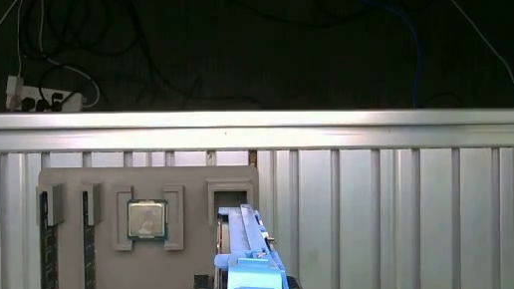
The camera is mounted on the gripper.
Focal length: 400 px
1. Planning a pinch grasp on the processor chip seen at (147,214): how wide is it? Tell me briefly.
It measures about 3.4 cm.
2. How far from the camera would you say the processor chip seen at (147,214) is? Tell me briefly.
That's 35.8 cm.
